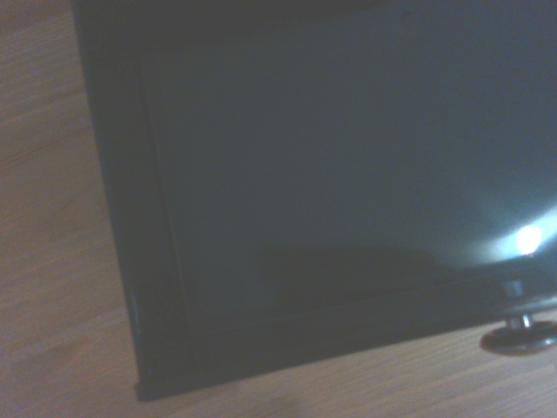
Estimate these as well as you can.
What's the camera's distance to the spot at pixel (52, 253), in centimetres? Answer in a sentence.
The camera is separated from the spot at pixel (52, 253) by 24.8 centimetres.

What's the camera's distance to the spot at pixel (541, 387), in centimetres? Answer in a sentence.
The camera is separated from the spot at pixel (541, 387) by 24.1 centimetres.

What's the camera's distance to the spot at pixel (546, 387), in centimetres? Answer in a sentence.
The camera is separated from the spot at pixel (546, 387) by 24.1 centimetres.

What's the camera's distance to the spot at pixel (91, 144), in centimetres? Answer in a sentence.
The camera is separated from the spot at pixel (91, 144) by 25.5 centimetres.

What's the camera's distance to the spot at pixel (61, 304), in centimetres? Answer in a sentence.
The camera is separated from the spot at pixel (61, 304) by 24.4 centimetres.

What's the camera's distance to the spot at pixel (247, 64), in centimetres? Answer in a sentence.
The camera is separated from the spot at pixel (247, 64) by 26.1 centimetres.

